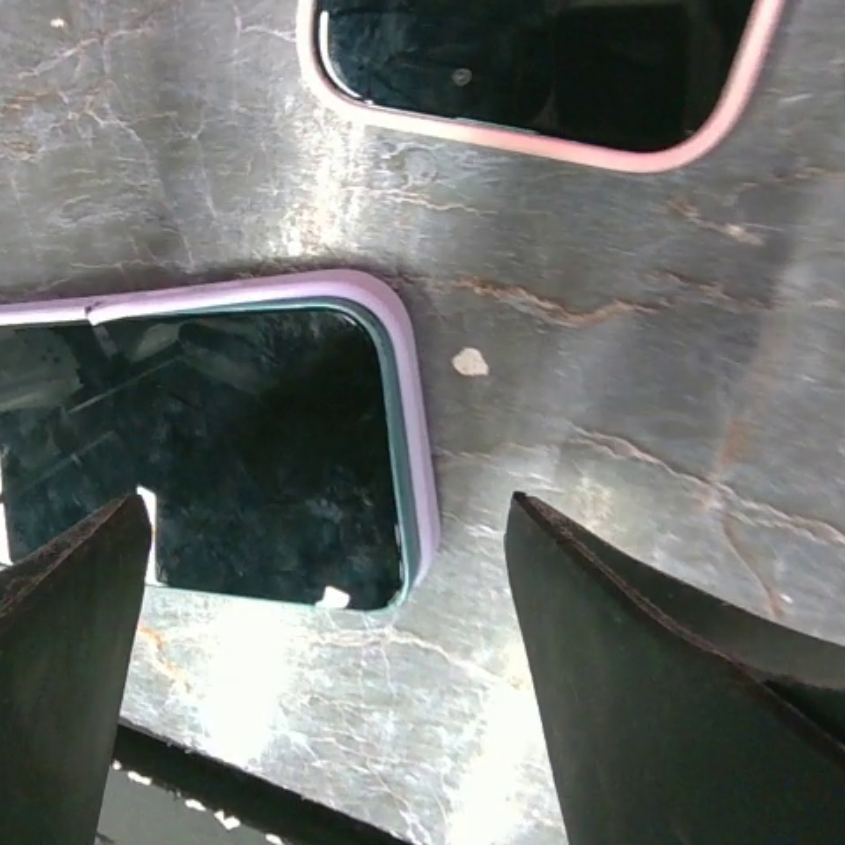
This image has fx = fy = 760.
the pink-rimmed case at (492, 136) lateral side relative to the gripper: right
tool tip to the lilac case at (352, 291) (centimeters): 4.4
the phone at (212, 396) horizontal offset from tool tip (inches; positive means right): -1.0
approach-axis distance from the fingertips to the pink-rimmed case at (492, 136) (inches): 1.5
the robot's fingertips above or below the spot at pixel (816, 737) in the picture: above
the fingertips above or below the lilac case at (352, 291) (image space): below
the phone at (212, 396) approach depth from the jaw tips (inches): 1.2
